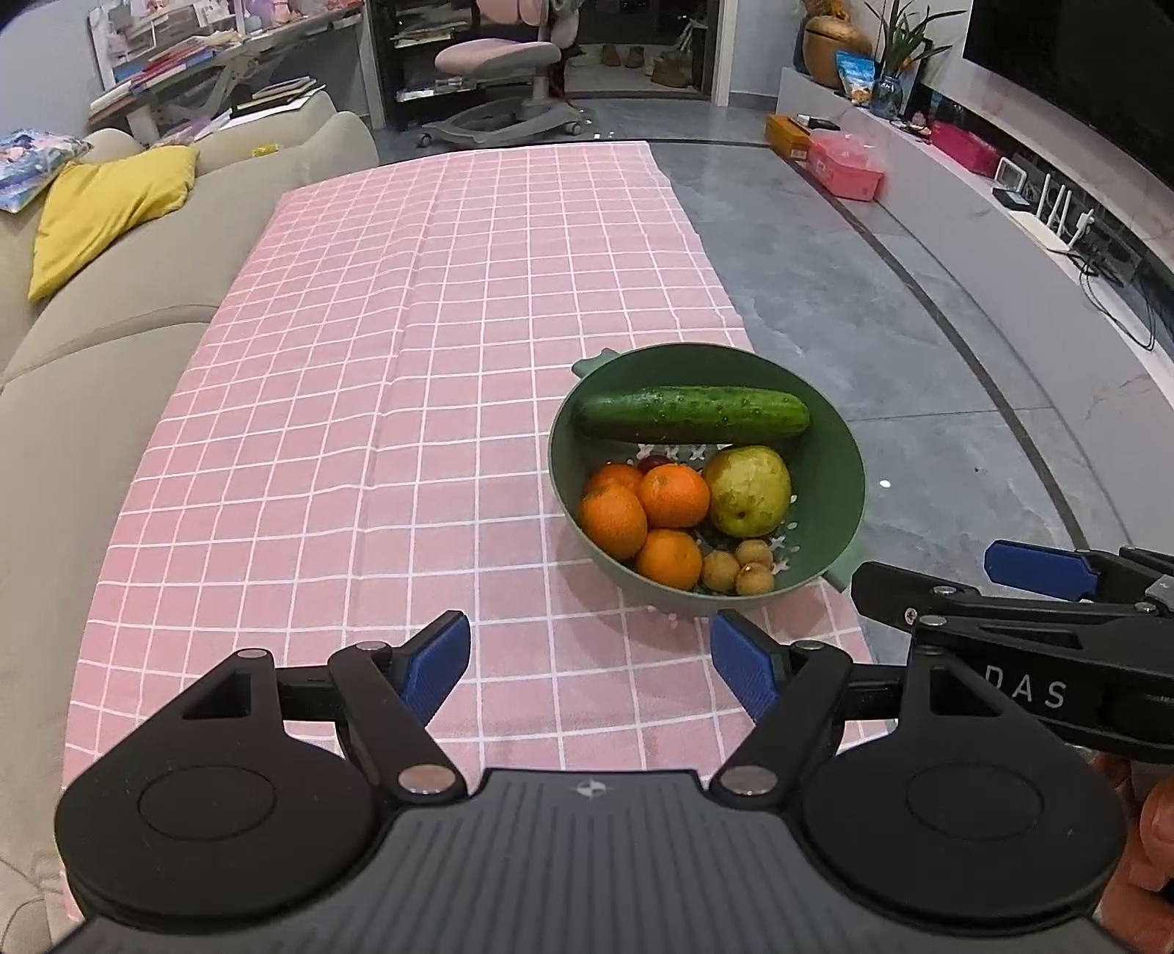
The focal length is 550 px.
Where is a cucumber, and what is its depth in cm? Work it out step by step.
Position in the image: (654, 415)
Edge pixels: (692, 386), (692, 443)
Apparent size = 443 - 386 = 57 px
Actual size ≈ 3.7 cm
Distance from the camera = focal length · actual size / apparent size = 550 · 3.7 / 57 = 35.7 cm
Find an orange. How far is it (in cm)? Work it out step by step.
Position in the image: (670, 555)
Edge pixels: (643, 546), (702, 569)
Apparent size = √((702 - 643)² + (569 - 546)²) = 63 px
Actual size ≈ 4.0 cm
Distance from the camera = focal length · actual size / apparent size = 550 · 4.0 / 63 = 34.9 cm
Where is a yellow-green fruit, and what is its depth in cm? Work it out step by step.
Position in the image: (748, 481)
Edge pixels: (741, 446), (756, 536)
Apparent size = √((756 - 741)² + (536 - 446)²) = 91 px
Actual size ≈ 5.9 cm
Distance from the camera = focal length · actual size / apparent size = 550 · 5.9 / 91 = 35.7 cm
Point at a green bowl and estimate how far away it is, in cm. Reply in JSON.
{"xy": [825, 465], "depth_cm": 35.3}
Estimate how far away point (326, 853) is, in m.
0.044
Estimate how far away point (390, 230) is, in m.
0.649
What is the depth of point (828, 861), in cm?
4.5
